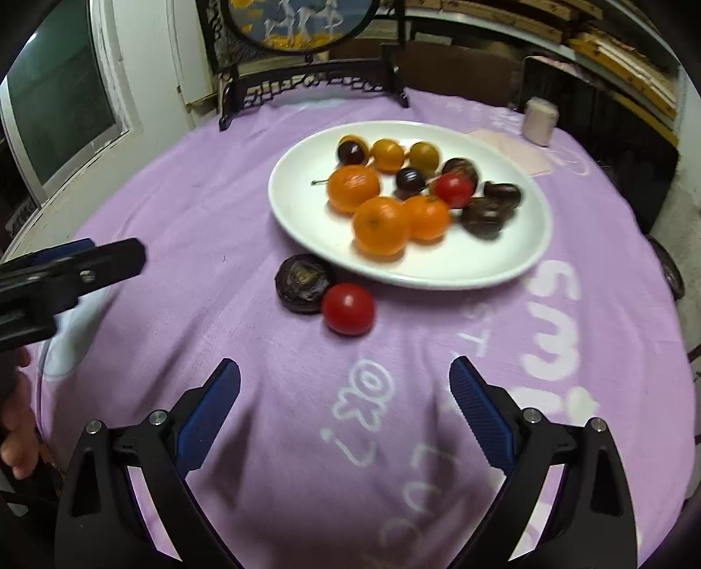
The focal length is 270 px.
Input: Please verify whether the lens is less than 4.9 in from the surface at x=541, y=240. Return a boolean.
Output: false
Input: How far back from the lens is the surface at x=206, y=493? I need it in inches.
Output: 4.0 in
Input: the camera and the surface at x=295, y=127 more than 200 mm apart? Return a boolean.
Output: true
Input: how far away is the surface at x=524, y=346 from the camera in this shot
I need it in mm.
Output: 150 mm
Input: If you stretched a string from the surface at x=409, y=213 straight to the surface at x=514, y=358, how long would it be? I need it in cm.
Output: 12.5 cm
